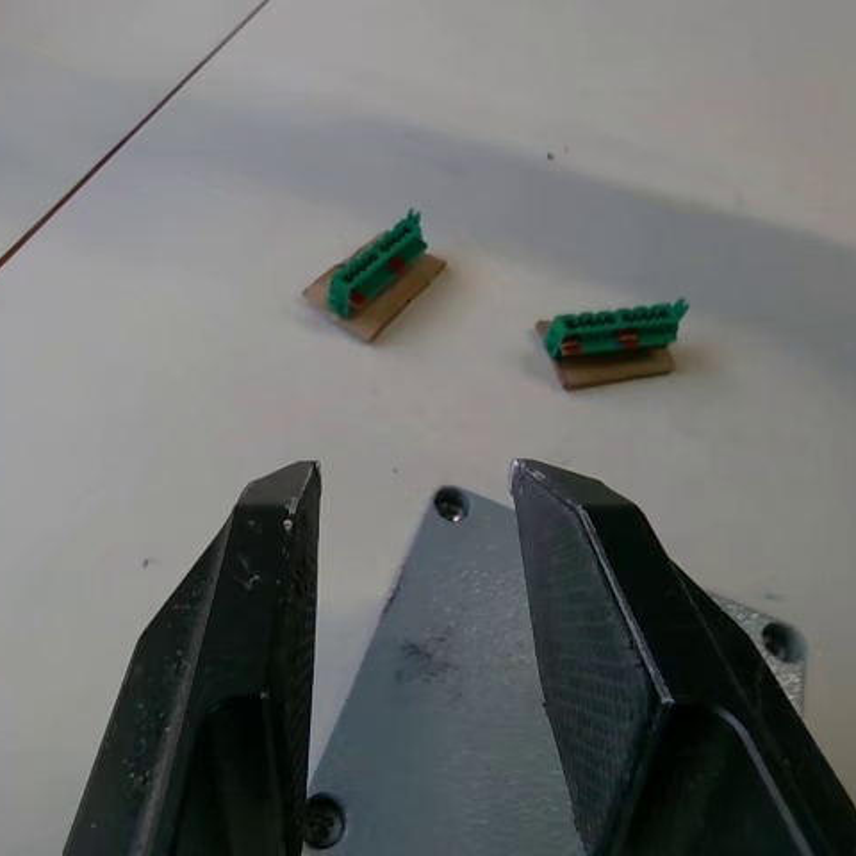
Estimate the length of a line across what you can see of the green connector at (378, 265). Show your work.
Physical span ≈ 1.5 cm
Endpoints: (363, 248), (392, 282)
Apparent span = √((392 - 363)² + (282 - 248)²) = 45 px
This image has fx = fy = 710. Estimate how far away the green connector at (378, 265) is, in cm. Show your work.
Depth = focal length · physical span / apparent span = 710 · 1.5 / 45 = 23.7 cm
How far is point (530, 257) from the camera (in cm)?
27.0
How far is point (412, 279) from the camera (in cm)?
25.1
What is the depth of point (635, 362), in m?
0.239
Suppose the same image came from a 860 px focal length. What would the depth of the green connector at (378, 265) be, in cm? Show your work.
Depth = focal length · physical span / apparent span = 860 · 1.5 / 45 = 28.7 cm
